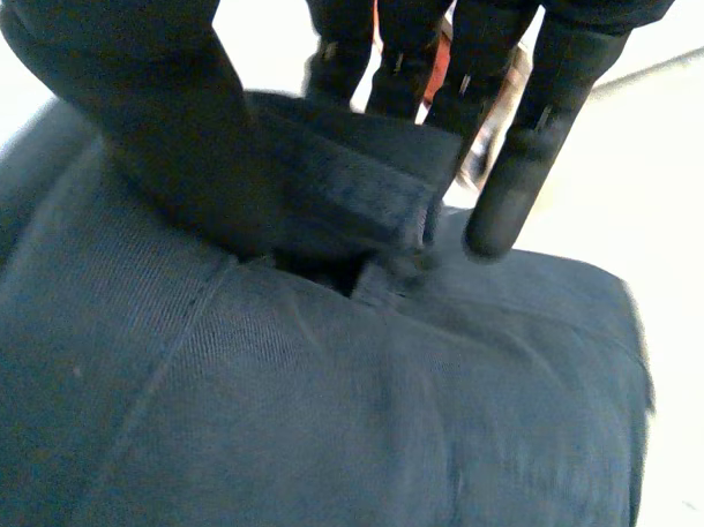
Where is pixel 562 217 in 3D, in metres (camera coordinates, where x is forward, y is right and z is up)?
(0.745, 0.344, 0.076)

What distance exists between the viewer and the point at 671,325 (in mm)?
593

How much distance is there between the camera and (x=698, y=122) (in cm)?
69.2

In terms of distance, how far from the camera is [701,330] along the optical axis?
57.3 centimetres

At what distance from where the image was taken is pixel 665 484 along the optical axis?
526 mm

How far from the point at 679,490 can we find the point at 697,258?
0.294 m

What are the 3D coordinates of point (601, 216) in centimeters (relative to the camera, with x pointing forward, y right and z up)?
(70.9, 39.0, 7.4)

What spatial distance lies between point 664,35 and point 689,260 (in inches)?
16.13

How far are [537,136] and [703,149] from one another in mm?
734

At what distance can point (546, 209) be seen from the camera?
2.517ft

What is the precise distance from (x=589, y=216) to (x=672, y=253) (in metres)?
0.129

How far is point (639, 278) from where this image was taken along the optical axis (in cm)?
63.9

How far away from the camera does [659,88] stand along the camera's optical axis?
2.473 ft

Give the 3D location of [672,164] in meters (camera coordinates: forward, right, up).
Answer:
(0.685, 0.484, 0.150)

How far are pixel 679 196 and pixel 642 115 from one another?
173 millimetres

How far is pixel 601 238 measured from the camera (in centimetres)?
69.4

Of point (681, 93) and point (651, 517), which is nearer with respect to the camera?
point (651, 517)

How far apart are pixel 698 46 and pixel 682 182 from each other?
0.884 feet

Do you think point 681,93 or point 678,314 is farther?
point 681,93

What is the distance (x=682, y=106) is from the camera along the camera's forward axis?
718mm
